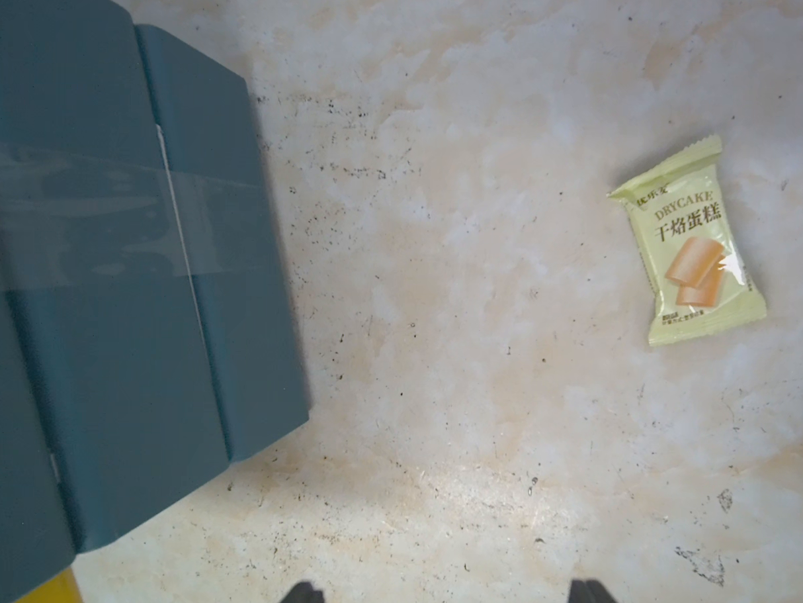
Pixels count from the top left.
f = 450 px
Question: Needed: the hand-frame displacement taking the fingertips to the packet located at 711,299. Round it.
Answer: 12 centimetres right, 0 centimetres up, 14 centimetres forward

